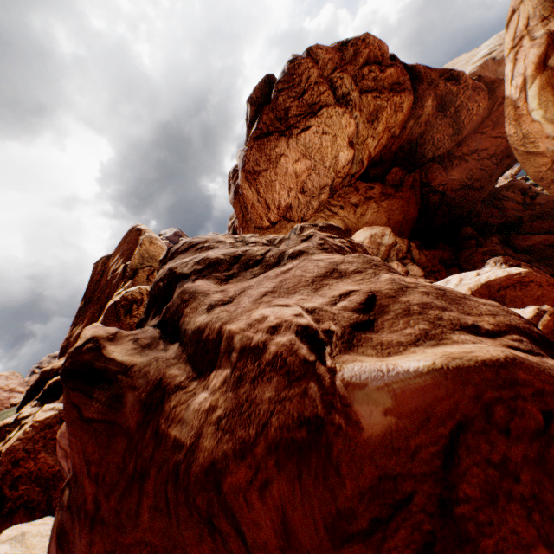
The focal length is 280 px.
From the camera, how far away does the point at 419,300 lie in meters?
6.95

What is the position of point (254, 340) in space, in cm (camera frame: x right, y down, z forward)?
(-51, 146, 637)

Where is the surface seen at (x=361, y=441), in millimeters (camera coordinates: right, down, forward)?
(1362, 2660, 4469)

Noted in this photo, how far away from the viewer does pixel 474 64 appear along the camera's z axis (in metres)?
33.0

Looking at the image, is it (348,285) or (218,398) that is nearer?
(218,398)

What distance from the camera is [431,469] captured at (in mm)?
4145

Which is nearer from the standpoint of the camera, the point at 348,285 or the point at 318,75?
the point at 348,285

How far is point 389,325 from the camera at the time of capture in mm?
6160

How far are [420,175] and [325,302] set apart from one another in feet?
119

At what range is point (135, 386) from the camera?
760cm

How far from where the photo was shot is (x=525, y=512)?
405 cm

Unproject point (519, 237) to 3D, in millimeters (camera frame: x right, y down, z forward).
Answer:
(33583, -5448, 38312)

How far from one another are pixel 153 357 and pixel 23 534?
9895 millimetres

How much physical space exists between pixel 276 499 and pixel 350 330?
131 inches

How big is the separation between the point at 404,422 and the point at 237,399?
318 cm

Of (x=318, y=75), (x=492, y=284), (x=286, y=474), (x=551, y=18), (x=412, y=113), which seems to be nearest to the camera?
(x=286, y=474)

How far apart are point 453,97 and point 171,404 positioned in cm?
3750

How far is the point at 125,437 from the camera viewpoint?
7.39 metres

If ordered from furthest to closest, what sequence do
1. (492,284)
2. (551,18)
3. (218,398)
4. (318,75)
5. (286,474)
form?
1. (318,75)
2. (551,18)
3. (492,284)
4. (218,398)
5. (286,474)

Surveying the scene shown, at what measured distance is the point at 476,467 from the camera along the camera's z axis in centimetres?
411

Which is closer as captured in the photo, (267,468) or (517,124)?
(267,468)

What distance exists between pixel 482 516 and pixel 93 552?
28.9 feet

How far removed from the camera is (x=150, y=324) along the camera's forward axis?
11711mm
